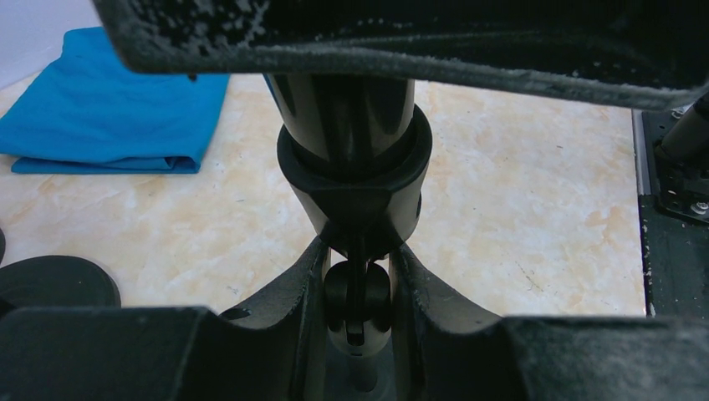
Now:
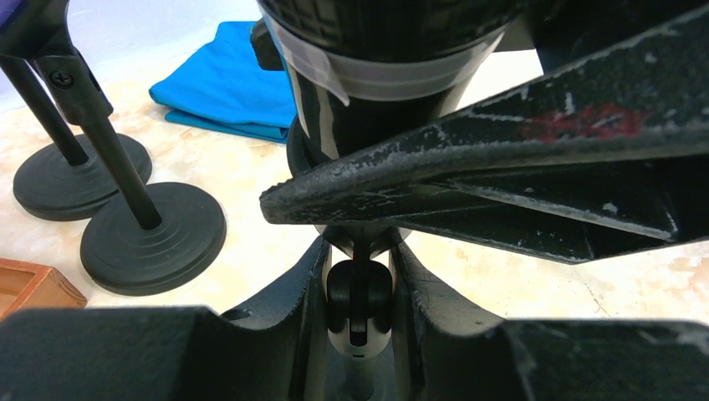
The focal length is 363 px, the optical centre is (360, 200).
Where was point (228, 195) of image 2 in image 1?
[115, 253]
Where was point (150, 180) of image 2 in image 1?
[5, 260]
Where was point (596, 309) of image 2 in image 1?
[530, 286]
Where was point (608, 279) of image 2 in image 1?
[535, 251]
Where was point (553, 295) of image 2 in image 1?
[488, 282]
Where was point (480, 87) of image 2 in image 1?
hidden
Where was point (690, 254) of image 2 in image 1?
[600, 206]
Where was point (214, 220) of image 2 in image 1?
[99, 295]
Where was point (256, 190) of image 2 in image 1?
[151, 239]
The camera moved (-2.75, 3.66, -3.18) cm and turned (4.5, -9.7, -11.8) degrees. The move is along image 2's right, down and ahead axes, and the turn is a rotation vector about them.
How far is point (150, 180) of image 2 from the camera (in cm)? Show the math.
In image 1: (5, 260)
Lens distortion: small
With the camera's turn undone = (5, 260) rotated by (-4.5, 9.7, 11.8) degrees = (100, 220)
Parallax in x = 100 - 150 = -50 px
Pixels from centre = 100 - 360 = -260 px
Depth = (focal length * move right - pixels from centre * move ahead) / parallax = (363 * (-2.75) - (-260) * (-3.18)) / (-50) = (-998.25 - 826.8) / (-50) = -1825.05 / (-50) = 36.5 cm
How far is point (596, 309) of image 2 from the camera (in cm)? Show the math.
In image 1: (530, 286)
Lens distortion: small
With the camera's turn undone = (530, 286) rotated by (-4.5, 9.7, 11.8) degrees = (590, 371)
Parallax in y = 371 - 309 = 62 px
Pixels from centre = 371 - 200 = 171 px
Depth = (focal length * move down - pixels from centre * move ahead) / parallax = (363 * 3.66 - 171 * (-3.18)) / 62 = (1328.58 - (-543.78)) / 62 = 1872.36 / 62 = 30.2 cm
